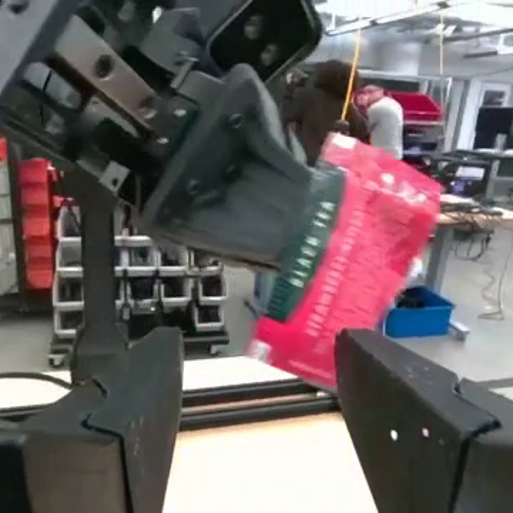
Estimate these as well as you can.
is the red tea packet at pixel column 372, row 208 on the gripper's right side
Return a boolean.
true
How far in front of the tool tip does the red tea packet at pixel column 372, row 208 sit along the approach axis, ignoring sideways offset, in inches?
approximately 2 in
